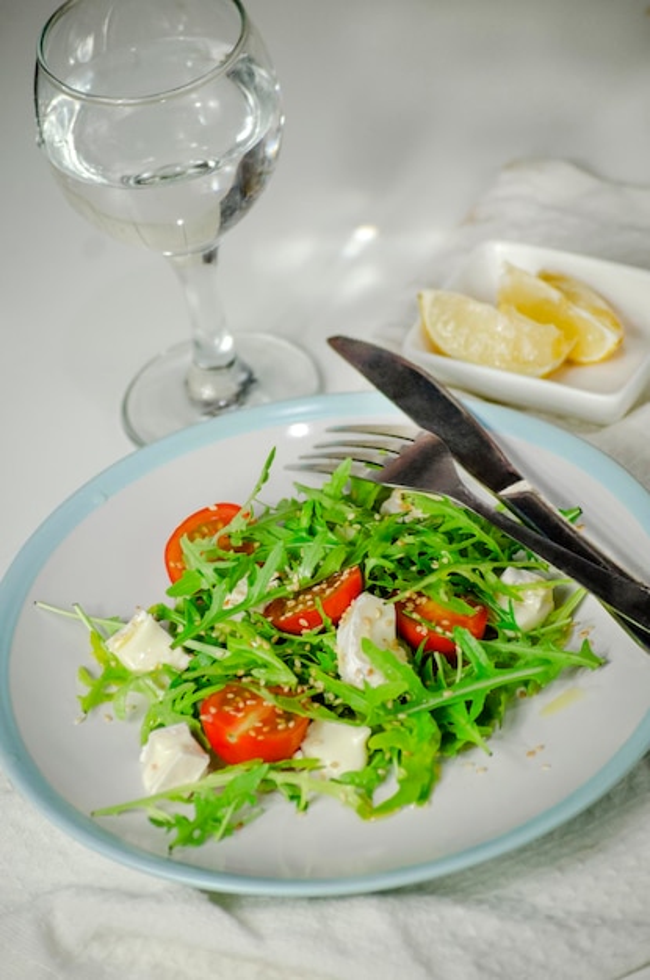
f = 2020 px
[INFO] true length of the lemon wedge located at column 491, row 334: 0.059 metres.
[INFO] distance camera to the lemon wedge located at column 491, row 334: 0.773 metres.
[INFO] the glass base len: 0.078 metres.
